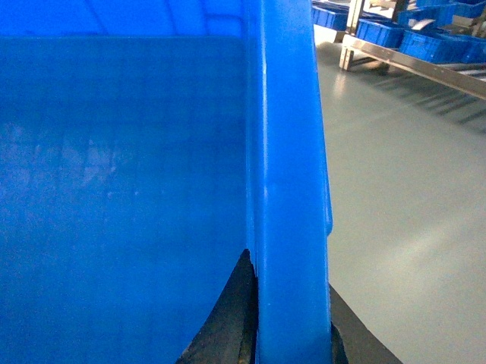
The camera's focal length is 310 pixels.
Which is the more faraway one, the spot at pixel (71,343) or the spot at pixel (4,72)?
the spot at pixel (4,72)
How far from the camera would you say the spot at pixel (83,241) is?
about 22.2 centimeters
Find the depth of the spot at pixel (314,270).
about 6.8 centimeters
